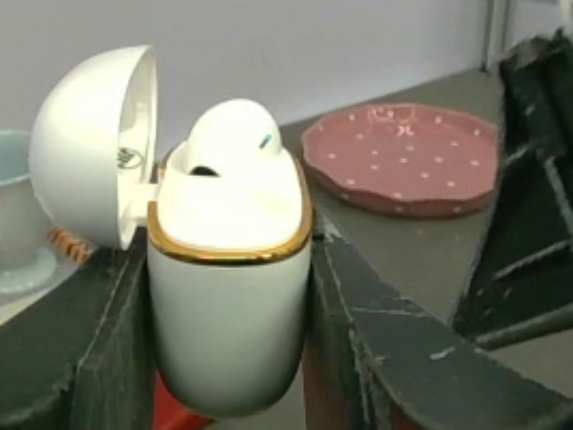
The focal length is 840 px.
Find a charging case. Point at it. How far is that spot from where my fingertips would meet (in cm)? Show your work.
Where the fingertips would meet: pixel (230, 233), depth ≈ 14.9 cm
Charging case: pixel (225, 236), depth ≈ 10.6 cm
Forward = object depth - fingertip depth = 10.6 - 14.9 = -4.3 cm
Right of the fingertips ≈ -0.1 cm
Down from the fingertips ≈ -0.5 cm
Total distance = √(forward² + right² + down²) = √((-4.3)² + (-0.1)² + (-0.5)²) = 4.3 cm
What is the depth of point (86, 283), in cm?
10.8
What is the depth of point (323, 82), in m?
0.913
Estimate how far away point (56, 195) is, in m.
0.107
